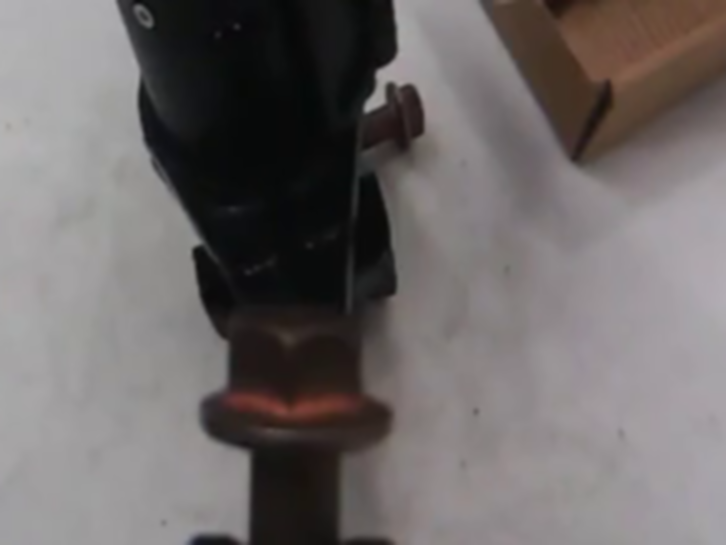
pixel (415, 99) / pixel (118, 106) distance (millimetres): 86
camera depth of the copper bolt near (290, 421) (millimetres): 113
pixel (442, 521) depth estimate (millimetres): 321
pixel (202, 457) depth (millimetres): 328
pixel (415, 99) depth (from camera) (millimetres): 349
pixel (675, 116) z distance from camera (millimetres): 360
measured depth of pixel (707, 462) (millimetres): 328
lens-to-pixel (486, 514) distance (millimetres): 322
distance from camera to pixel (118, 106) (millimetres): 357
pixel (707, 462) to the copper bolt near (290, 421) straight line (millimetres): 237
